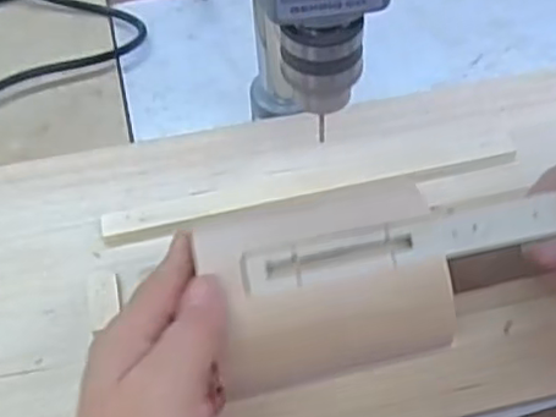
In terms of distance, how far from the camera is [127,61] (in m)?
0.566

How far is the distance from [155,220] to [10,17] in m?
0.256

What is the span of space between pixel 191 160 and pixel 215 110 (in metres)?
0.080

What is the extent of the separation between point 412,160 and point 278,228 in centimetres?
16.1

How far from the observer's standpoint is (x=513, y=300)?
0.370m

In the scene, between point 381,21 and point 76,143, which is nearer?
point 76,143

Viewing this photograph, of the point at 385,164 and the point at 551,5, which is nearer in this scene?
the point at 385,164

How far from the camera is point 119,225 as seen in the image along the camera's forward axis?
0.431m

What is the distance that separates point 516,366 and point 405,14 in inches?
12.02

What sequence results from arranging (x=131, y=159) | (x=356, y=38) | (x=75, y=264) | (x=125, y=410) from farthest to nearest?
(x=131, y=159), (x=75, y=264), (x=356, y=38), (x=125, y=410)

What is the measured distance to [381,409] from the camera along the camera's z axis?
355 mm

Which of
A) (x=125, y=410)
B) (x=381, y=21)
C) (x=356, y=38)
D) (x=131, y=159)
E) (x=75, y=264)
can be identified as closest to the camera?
(x=125, y=410)

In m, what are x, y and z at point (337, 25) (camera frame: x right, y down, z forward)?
(0.022, -0.069, 0.283)

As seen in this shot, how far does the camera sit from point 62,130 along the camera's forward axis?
1.705 feet

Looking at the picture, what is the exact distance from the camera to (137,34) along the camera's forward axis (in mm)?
577

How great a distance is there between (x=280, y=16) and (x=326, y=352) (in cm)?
13.4

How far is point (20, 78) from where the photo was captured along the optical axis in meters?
0.561

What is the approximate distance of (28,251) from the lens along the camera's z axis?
430 millimetres

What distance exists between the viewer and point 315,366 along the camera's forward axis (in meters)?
0.310

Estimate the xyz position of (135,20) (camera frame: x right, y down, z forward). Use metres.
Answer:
(-0.109, -0.144, 0.585)

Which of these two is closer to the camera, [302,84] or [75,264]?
[302,84]

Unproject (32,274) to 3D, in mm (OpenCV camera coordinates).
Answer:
(-134, 36, 422)

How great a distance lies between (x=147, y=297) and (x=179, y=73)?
294 mm
